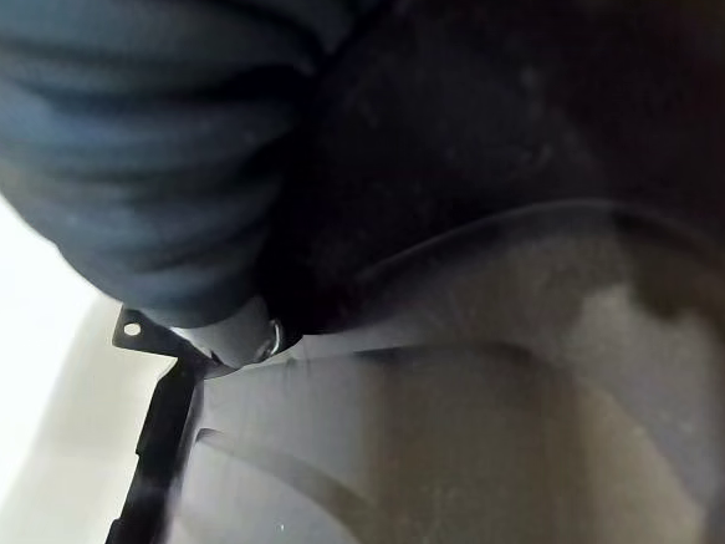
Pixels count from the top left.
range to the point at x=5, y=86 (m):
0.059
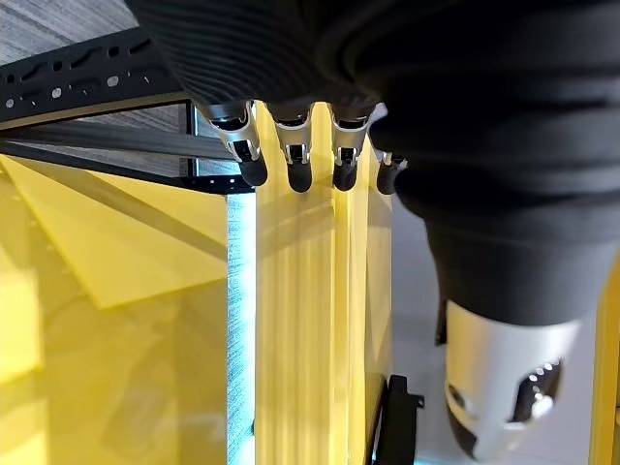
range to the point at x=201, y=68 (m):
0.072
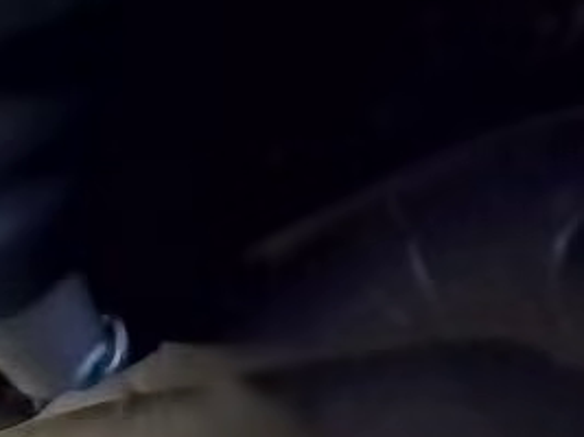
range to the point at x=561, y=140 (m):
0.088
